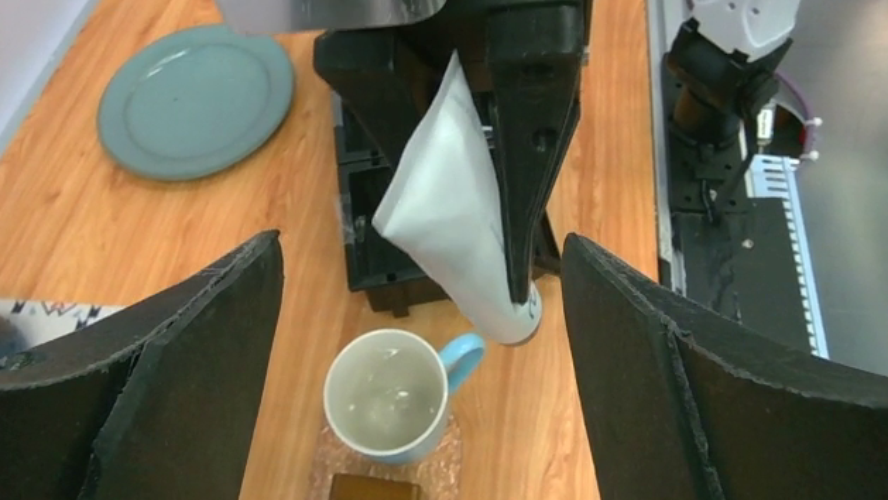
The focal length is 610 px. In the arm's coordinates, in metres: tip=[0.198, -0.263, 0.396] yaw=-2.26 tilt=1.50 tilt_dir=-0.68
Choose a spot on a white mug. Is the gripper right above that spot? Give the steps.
White mug: at (391, 382)
Spot straight below the gripper: (420, 246)
Error right in the image ~ -0.065 m
Error up in the image ~ 0.065 m (measured parallel to the ground, though from here the point appears below the landing spot)
Image right, in the arm's axes = (cos(yaw), sin(yaw)) = (cos(-2.26), sin(-2.26)) = (-0.636, -0.772)
Image up, in the arm's axes = (-sin(yaw), cos(yaw)) = (0.772, -0.636)
Move = error right * image right + error up * image up = -0.065 * (-0.636, -0.772) + 0.065 * (0.772, -0.636) = (0.092, 0.009) m
Goal = tip + move = (0.198, -0.263) + (0.092, 0.009) = (0.290, -0.254) m
Distance to move = sqrt(0.092**2 + 0.009**2) = 0.092 m
Lined up (within 0.02 m)? 0.092 >= 0.02, so no
